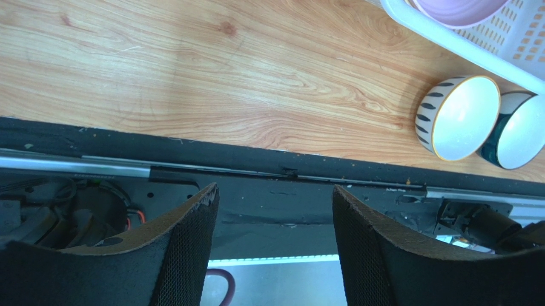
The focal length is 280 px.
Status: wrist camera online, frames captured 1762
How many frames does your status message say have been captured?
1762 frames

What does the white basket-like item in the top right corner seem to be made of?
It seems to be made of plastic.

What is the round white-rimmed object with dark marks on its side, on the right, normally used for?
Holding drinks

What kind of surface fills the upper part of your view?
A light wood-grain tabletop

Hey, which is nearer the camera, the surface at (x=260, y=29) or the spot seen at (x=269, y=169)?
the surface at (x=260, y=29)

